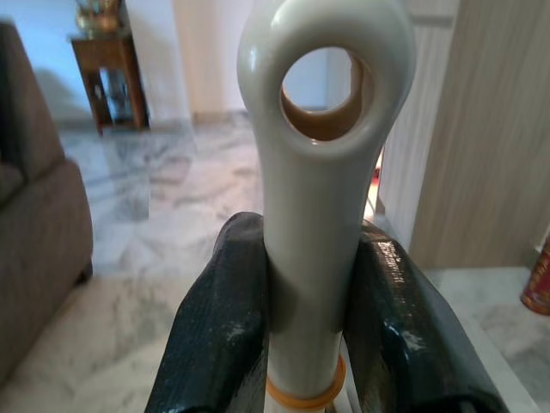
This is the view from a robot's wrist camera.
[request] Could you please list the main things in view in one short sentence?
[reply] There is a pale handle with a hole in its end, black gripper fingers, part of a brown sofa, a small wooden table, a wood-look panel and a marbled floor.
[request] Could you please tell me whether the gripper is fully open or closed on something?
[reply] The gripper is closed around an object.
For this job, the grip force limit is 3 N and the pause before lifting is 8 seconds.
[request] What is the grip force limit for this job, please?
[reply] It is 3 N.
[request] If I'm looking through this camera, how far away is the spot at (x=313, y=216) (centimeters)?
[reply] 6.4 cm
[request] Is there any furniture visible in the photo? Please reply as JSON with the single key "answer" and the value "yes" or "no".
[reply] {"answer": "yes"}
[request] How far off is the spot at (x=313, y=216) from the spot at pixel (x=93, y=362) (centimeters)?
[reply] 119.6 cm
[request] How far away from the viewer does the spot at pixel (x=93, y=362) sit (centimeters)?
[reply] 102.0 cm
